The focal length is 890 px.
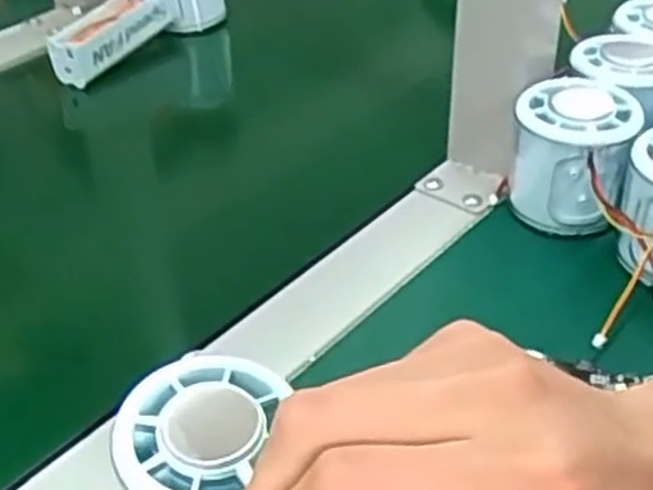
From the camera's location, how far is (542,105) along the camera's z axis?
41.6cm

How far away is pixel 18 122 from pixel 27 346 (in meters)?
0.250

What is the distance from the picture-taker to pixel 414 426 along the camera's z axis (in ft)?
0.664

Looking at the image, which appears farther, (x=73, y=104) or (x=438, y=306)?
(x=73, y=104)

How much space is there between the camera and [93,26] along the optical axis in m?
0.569

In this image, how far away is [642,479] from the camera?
211 mm

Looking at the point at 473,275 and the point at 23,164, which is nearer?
the point at 473,275

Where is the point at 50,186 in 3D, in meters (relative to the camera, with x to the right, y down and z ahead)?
(-0.291, -0.062, 0.935)

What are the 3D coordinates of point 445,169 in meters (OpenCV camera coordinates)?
(0.063, -0.040, 0.470)

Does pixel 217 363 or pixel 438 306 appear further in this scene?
pixel 438 306

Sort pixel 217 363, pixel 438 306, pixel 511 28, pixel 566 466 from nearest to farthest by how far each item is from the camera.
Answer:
pixel 566 466, pixel 217 363, pixel 438 306, pixel 511 28

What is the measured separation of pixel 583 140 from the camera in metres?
0.394

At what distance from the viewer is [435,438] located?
0.201 metres

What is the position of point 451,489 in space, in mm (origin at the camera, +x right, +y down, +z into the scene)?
(26, 52, 188)

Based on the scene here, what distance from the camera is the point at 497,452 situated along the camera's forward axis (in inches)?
7.58

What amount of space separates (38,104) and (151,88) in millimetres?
280

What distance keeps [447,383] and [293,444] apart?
3.9 centimetres

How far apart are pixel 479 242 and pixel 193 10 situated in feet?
0.982

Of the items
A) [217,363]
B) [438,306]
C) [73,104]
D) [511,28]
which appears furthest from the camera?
[73,104]

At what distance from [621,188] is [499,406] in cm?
23.4

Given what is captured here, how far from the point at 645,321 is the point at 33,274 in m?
0.742

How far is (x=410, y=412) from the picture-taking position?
204mm

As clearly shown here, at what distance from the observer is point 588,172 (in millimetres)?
405
